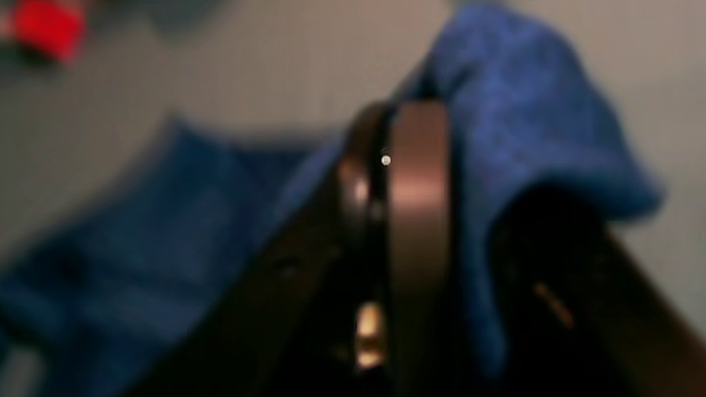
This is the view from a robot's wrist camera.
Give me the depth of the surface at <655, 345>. ~67 mm
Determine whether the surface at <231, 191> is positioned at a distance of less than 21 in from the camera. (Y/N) Y
